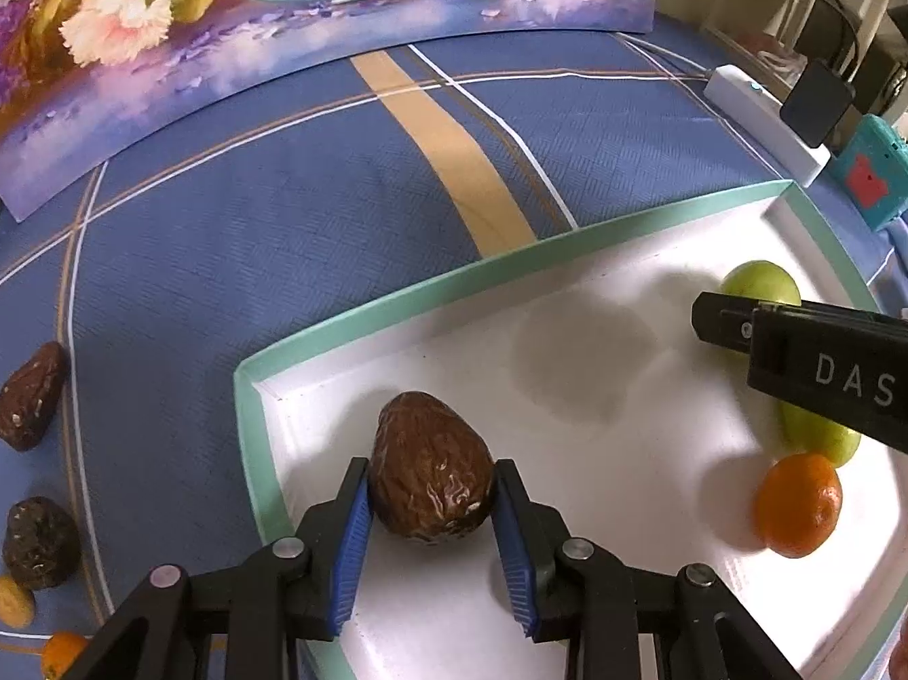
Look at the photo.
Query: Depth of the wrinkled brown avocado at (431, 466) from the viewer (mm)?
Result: Looks like 103 millimetres.
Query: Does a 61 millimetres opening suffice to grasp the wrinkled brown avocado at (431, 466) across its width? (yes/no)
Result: Yes.
